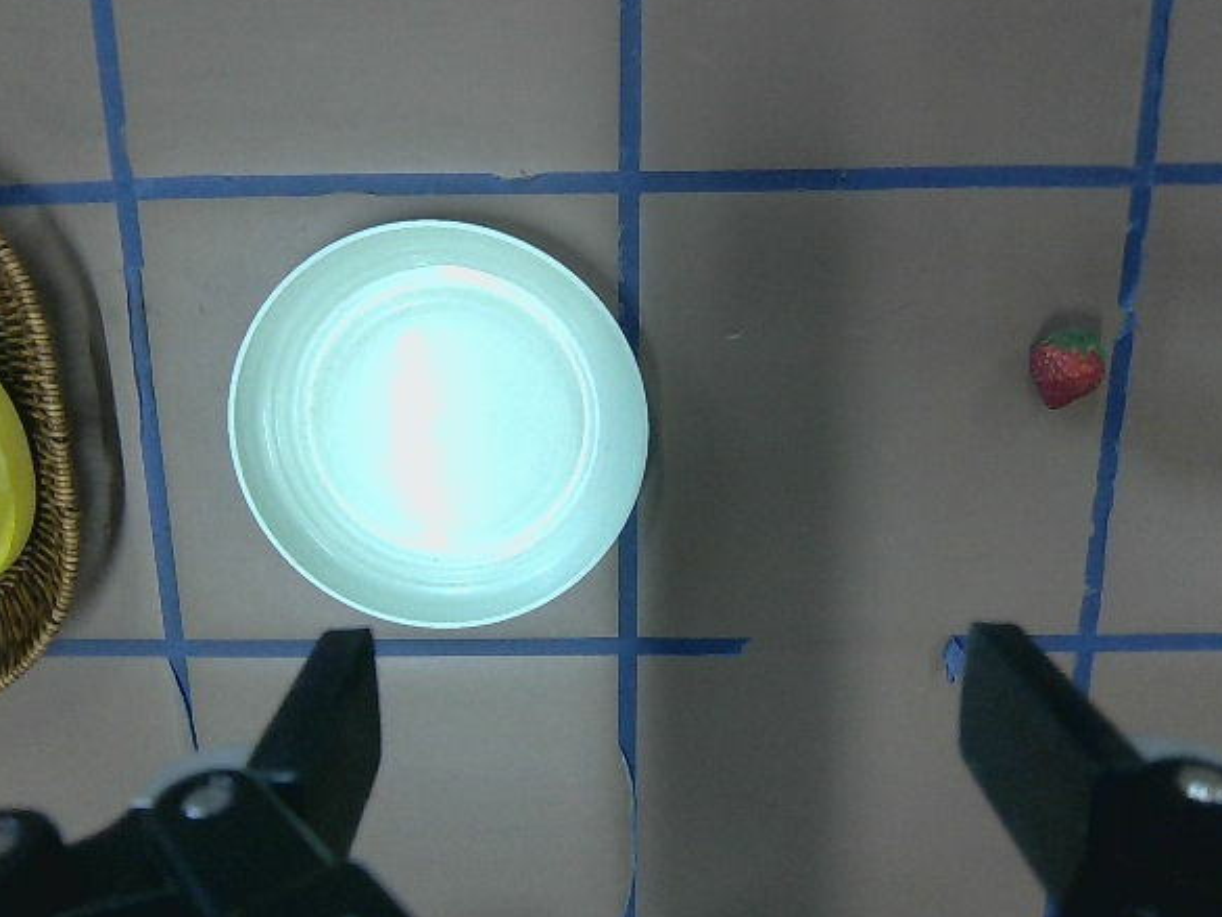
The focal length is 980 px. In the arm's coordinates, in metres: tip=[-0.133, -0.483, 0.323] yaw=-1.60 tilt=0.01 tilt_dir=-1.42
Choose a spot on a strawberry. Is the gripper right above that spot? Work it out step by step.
Strawberry: at (1066, 358)
Where the gripper would land: (632, 368)
Error right in the image ≈ 0.197 m
Error up in the image ≈ 0.002 m
Image right, in the arm's axes = (cos(yaw), sin(yaw)) = (cos(-1.60), sin(-1.60)) = (-0.029, -1.000)
Image up, in the arm's axes = (-sin(yaw), cos(yaw)) = (1.000, -0.029)
Move = error right × image right + error up × image up = 0.197 × (-0.029, -1.000) + 0.002 × (1.000, -0.029) = (-0.004, -0.197) m
Goal = tip + move = (-0.133, -0.483) + (-0.004, -0.197) = (-0.137, -0.680) m
Distance to move = √((-0.004)² + (-0.197)²) = 0.197 m
Lined up (within 0.02 m)? 0.197 ≥ 0.02, so no
